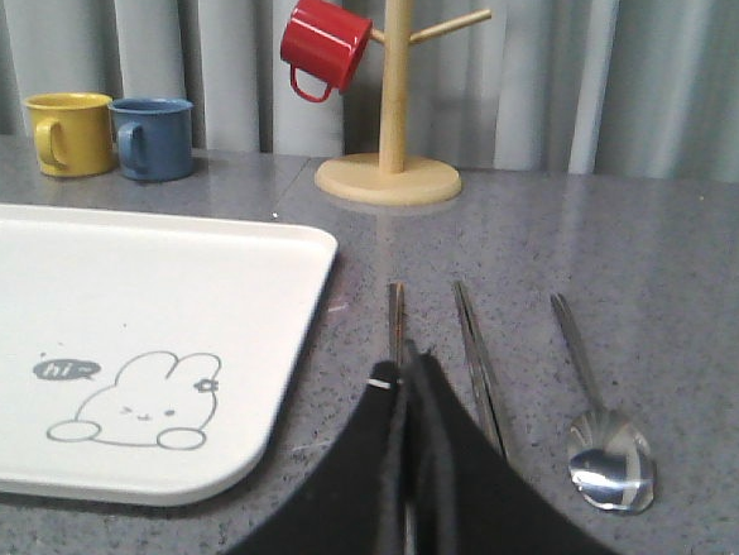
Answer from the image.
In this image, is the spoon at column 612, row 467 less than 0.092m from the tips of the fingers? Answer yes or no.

no

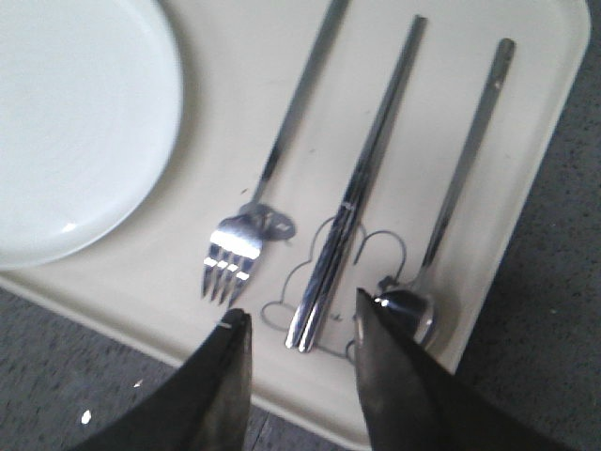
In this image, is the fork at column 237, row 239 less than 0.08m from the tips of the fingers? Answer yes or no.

no

